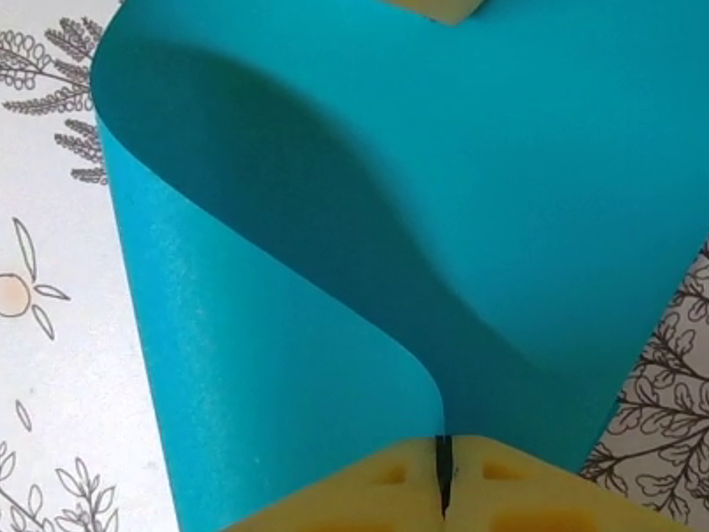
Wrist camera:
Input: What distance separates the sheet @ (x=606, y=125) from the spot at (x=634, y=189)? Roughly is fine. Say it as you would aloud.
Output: one centimetre
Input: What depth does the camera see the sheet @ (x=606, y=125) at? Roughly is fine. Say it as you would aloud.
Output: ten centimetres
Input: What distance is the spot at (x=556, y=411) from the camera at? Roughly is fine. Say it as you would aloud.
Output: ten centimetres
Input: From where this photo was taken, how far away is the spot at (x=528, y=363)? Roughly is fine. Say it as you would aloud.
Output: ten centimetres
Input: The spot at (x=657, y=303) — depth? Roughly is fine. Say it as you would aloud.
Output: ten centimetres
